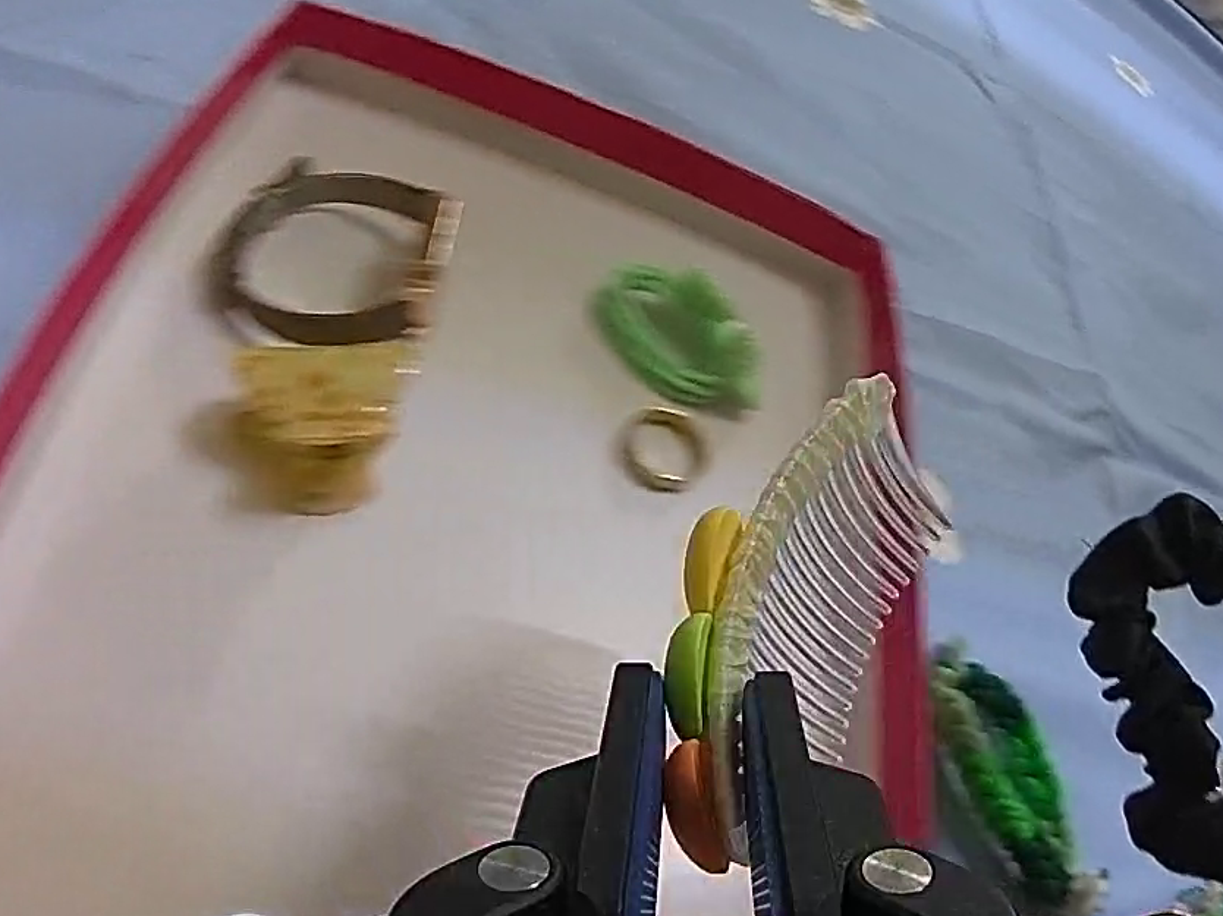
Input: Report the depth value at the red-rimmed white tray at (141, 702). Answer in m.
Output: Approx. 0.150 metres
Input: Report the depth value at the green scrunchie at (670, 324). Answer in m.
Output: Approx. 0.262 metres
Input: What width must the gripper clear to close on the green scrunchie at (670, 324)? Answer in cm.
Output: Approx. 3.5 centimetres
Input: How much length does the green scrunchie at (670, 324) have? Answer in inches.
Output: Approx. 2.2 inches
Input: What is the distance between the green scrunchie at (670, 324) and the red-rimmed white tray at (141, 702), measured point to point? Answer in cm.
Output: Approx. 17.5 centimetres
